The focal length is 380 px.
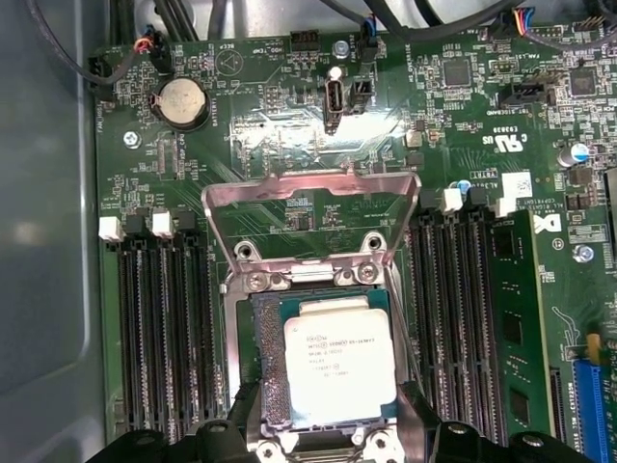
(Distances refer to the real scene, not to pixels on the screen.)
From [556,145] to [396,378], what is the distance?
5.03 inches

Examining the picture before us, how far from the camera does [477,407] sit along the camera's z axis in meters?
0.162

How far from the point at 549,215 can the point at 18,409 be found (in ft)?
0.706

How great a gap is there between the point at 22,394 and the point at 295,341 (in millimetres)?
93

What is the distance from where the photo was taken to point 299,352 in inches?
6.13

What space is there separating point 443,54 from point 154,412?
0.203 meters

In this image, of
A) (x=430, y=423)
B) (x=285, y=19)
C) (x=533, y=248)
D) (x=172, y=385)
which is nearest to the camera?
(x=430, y=423)

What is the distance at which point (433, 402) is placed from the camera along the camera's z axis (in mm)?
162

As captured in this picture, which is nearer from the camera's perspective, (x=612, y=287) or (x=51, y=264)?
(x=51, y=264)

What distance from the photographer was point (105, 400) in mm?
160

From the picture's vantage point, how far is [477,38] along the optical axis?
0.575 feet

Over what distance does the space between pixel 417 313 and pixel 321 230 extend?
5.5 centimetres

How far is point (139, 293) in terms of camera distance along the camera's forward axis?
0.528ft

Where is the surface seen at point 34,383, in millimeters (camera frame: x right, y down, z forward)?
(-89, 48, 123)

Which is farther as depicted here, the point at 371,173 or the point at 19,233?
the point at 371,173

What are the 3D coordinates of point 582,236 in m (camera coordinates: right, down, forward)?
(0.124, 0.000, 0.170)

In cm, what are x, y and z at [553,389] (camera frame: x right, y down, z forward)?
(10.2, 6.3, 15.6)

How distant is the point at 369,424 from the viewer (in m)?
0.158

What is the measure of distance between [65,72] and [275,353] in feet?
0.469

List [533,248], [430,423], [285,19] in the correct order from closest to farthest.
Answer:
[430,423] < [533,248] < [285,19]

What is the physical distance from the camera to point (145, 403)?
15.9 cm

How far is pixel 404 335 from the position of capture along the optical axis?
164 mm

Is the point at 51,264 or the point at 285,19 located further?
the point at 285,19
